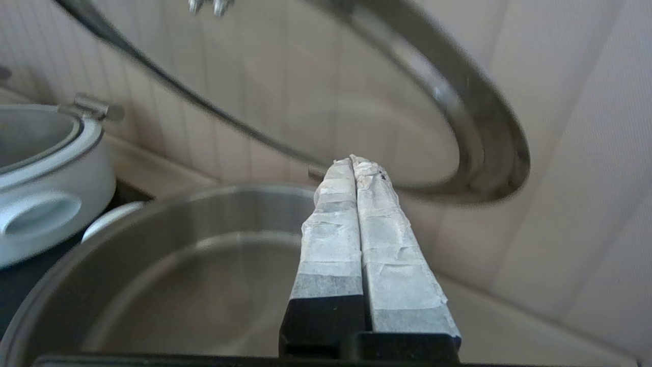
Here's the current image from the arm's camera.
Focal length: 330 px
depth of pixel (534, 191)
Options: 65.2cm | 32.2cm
32.2cm

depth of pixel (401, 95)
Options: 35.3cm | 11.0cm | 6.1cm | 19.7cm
35.3cm

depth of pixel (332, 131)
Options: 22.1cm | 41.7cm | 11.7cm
41.7cm

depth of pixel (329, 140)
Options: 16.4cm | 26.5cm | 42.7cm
42.7cm

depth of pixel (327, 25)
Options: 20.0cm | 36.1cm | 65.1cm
36.1cm

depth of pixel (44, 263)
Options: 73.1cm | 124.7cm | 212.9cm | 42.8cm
42.8cm

